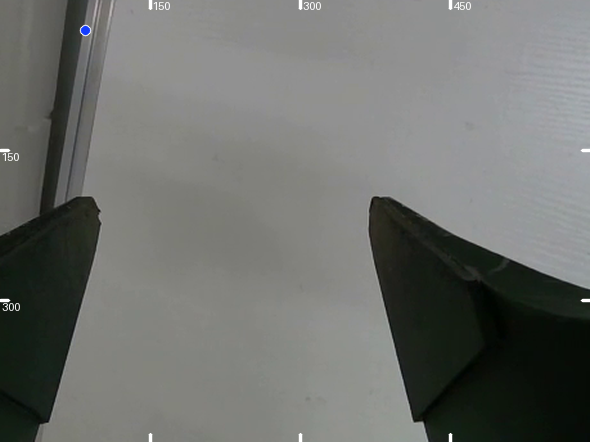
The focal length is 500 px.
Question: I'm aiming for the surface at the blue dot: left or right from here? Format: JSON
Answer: {"value": "left"}

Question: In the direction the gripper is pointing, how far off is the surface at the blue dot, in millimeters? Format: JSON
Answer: {"value_mm": 254}

